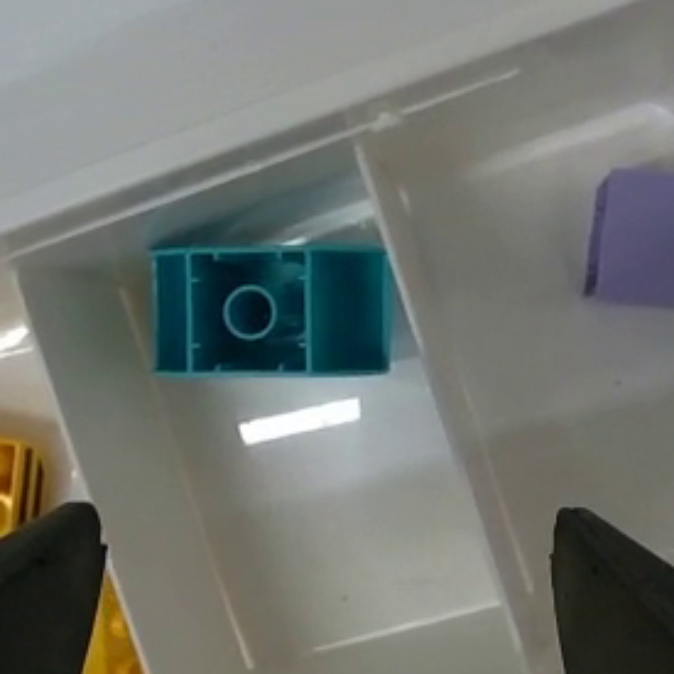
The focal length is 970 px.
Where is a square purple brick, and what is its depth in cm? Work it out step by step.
Position in the image: (645, 209)
Endpoints: (637, 305), (654, 171)
Size in pixels = √((654 − 637)² + (305 − 171)²) = 135 px
Real size ≈ 3.2 cm
Depth = focal length × real size ÷ size in pixels = 970 × 3.2 ÷ 135 = 23.0 cm
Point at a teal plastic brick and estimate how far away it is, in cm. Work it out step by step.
Position in the image: (236, 312)
Endpoints: (156, 313), (391, 310)
Size in pixels = √((391 − 156)² + (313 − 310)²) = 235 px
Real size ≈ 6.2 cm
Depth = focal length × real size ÷ size in pixels = 970 × 6.2 ÷ 235 = 25.6 cm
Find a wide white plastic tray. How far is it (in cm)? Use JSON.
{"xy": [334, 589], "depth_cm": 28.5}
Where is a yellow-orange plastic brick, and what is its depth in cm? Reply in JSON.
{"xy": [111, 670], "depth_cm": 26.6}
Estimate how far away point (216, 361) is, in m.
0.240
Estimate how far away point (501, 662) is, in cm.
24.0
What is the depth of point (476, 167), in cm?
26.3
